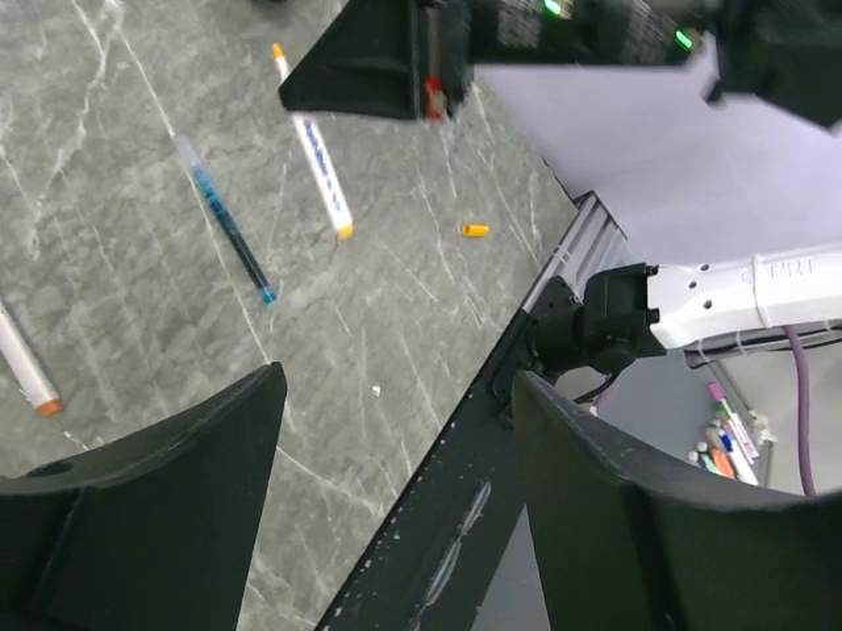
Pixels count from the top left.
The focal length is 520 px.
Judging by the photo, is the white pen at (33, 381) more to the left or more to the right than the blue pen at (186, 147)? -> left
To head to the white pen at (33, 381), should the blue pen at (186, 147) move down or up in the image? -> down
